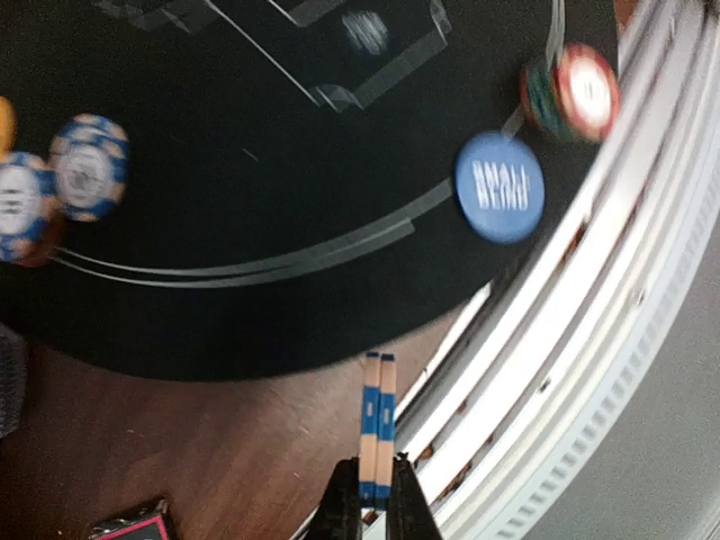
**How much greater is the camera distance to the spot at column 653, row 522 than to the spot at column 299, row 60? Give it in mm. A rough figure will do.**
Approx. 98 mm

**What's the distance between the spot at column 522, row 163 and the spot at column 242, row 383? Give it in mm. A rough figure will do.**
Approx. 169 mm

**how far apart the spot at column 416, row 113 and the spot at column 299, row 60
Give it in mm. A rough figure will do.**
Approx. 59 mm

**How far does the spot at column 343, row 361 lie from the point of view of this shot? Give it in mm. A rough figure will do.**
Approx. 169 mm

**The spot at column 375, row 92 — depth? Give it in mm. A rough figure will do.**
Approx. 156 mm

